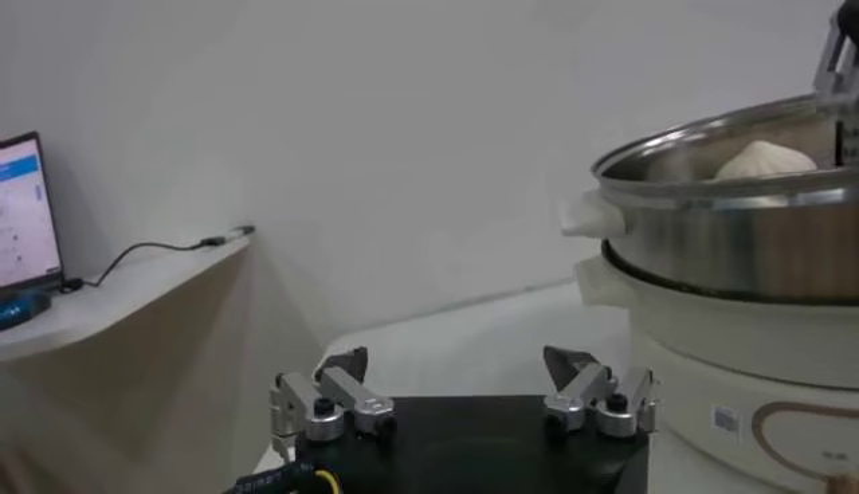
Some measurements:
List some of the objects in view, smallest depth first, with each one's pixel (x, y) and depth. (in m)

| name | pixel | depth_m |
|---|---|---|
| stainless steel steamer pot | [793, 238] | 0.226 |
| blue computer mouse | [19, 308] | 0.499 |
| laptop | [30, 255] | 0.705 |

